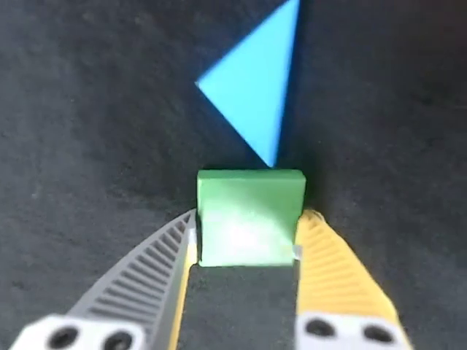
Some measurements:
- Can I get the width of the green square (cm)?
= 3.6
